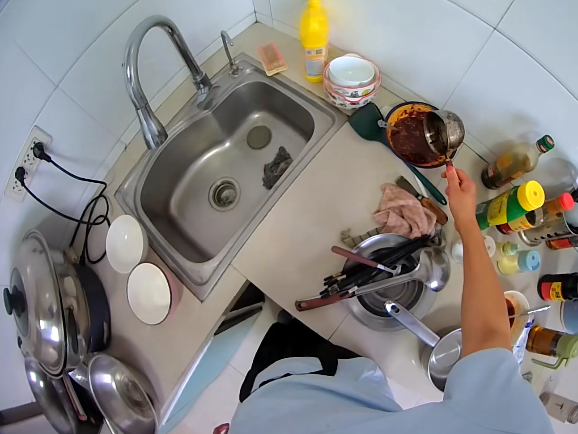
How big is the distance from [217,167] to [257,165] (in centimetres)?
13.4

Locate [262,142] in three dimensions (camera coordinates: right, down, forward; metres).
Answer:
(-0.096, -0.244, 0.896)

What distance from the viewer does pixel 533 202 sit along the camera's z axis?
347mm

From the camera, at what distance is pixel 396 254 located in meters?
0.538

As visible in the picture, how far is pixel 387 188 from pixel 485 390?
0.485 m

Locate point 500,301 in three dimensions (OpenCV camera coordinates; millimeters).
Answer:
(304, 131, 304)

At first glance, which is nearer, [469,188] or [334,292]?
[469,188]

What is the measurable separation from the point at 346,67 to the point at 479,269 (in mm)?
531

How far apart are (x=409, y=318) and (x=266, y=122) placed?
72.4 cm

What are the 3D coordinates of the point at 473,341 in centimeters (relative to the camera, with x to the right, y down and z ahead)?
(24.3, 17.7, 28.7)

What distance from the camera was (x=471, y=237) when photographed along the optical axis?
0.379 meters

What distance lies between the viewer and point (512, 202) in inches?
15.41

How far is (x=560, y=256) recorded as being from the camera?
0.508m

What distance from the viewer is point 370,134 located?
1.995ft

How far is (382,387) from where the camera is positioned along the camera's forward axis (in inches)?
14.88

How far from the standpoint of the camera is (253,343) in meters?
1.193

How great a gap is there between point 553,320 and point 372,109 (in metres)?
0.816

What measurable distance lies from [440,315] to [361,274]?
0.217 metres

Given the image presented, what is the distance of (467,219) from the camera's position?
0.395 m
